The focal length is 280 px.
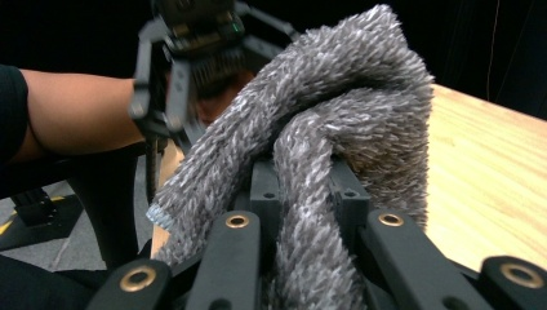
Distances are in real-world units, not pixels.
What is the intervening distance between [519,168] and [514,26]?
109.9 centimetres

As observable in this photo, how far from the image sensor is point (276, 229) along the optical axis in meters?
0.07

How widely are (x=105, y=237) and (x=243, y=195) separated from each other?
469mm

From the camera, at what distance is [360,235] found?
0.237 ft

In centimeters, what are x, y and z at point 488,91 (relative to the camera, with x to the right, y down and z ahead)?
(93.9, -28.2, 120.8)

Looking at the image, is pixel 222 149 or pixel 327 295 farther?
pixel 222 149

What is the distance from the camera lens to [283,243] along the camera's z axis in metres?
0.07

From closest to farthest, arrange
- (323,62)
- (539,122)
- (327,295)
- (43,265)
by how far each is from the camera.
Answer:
(327,295) < (323,62) < (539,122) < (43,265)

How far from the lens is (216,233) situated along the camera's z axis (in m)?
0.06

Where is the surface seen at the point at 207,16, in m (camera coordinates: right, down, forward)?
(-0.039, -0.084, 0.168)

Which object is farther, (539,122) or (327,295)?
(539,122)

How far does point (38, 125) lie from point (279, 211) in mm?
361

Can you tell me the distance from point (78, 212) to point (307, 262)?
1.52 m

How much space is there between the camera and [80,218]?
1.26 m

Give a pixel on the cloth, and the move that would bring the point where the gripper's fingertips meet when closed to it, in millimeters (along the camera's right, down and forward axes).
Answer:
[336,129], offset (10, -16, -27)

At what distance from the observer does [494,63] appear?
1156 millimetres

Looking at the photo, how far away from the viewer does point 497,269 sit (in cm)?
5.6

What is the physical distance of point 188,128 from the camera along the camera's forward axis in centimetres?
13.5
